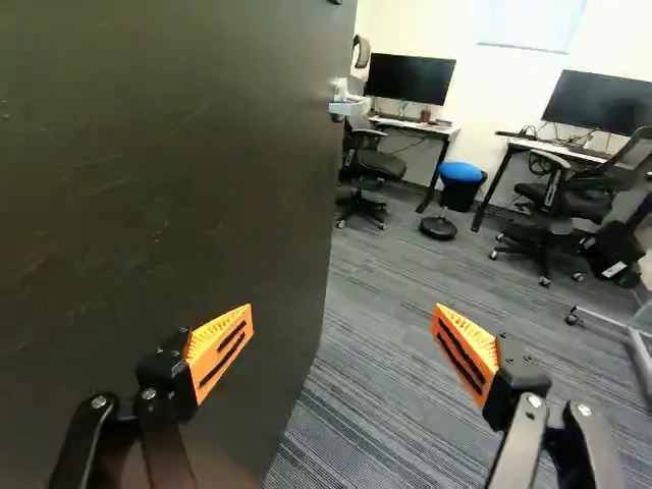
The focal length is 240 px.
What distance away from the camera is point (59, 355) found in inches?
5.77

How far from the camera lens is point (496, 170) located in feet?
8.111

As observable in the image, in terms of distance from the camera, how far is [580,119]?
1.878 metres

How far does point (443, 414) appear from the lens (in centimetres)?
98.1

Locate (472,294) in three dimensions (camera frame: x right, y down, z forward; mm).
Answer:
(892, 261, 1569)

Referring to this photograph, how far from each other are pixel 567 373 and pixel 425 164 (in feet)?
7.660

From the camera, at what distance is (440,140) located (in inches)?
103.17

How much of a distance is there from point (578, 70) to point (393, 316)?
2483 mm

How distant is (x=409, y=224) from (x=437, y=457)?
1.787 meters

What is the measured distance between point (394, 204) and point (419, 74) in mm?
1216

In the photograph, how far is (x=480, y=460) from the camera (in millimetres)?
858

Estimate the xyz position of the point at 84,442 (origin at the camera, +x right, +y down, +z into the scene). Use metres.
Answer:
(-0.090, 0.068, 0.083)

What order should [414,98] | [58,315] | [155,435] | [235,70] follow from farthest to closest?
[414,98]
[235,70]
[58,315]
[155,435]

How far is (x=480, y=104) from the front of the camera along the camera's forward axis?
2291 mm

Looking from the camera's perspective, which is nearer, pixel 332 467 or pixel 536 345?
pixel 332 467

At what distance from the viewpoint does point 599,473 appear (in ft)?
0.243

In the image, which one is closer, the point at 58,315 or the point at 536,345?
the point at 58,315

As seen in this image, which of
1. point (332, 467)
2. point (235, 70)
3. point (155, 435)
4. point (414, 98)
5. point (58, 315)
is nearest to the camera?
point (155, 435)

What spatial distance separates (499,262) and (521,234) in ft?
1.658

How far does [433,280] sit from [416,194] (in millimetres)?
1583

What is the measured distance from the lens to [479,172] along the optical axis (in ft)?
5.965

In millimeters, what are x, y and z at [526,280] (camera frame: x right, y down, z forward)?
(1388, 189, 1743)
